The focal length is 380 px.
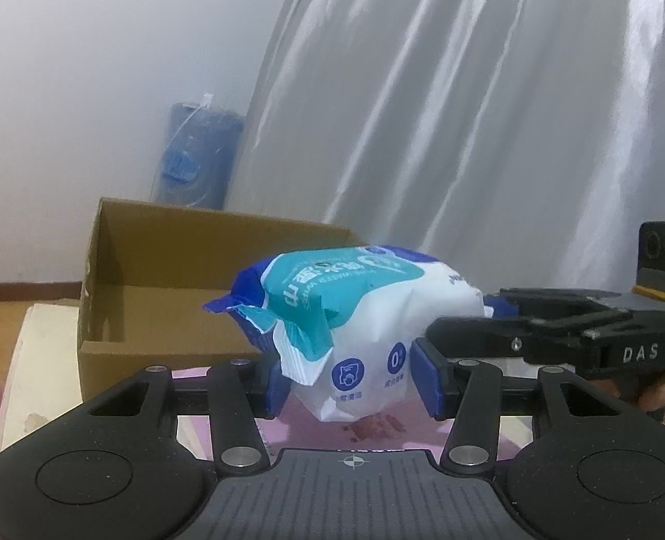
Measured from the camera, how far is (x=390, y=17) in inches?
21.92

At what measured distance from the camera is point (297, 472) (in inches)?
2.37

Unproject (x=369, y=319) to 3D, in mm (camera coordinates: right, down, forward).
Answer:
(13, 18, 135)

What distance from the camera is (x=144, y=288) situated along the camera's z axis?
454mm

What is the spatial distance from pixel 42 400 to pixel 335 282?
28.8cm

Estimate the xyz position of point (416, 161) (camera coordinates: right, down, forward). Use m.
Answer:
(0.137, -0.177, 0.602)

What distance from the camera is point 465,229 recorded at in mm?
569

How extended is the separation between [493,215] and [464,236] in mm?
63

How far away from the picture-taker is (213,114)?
0.980 m

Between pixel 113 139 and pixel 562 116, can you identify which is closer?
pixel 562 116

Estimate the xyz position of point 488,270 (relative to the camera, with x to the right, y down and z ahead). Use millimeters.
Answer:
(222, 1, 519)

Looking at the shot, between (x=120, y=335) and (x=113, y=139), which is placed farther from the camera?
(x=113, y=139)

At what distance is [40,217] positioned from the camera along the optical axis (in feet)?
3.064

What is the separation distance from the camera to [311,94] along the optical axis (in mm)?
697

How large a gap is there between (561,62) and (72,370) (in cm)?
70.7

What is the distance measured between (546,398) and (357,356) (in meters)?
0.071

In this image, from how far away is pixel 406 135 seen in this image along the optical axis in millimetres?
597

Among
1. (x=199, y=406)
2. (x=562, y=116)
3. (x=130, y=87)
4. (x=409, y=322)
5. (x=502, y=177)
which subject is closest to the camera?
(x=199, y=406)

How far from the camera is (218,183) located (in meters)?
1.072

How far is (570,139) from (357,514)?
52.0 centimetres

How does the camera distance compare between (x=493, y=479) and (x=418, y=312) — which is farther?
(x=418, y=312)

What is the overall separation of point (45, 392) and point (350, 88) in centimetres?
63.4

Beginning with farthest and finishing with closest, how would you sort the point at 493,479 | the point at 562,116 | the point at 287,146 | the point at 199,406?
the point at 287,146
the point at 562,116
the point at 199,406
the point at 493,479
